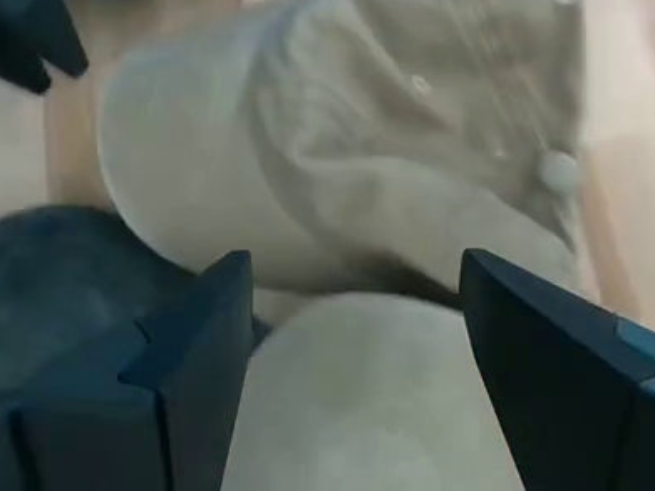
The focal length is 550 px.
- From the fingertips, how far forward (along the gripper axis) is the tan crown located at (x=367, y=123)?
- 9.8 cm more.
